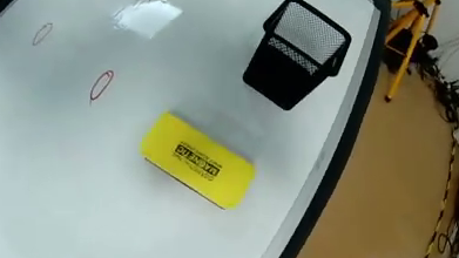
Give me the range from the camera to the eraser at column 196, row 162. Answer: 23.2 centimetres
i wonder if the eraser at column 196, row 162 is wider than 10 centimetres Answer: no
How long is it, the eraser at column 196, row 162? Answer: 11.1 centimetres
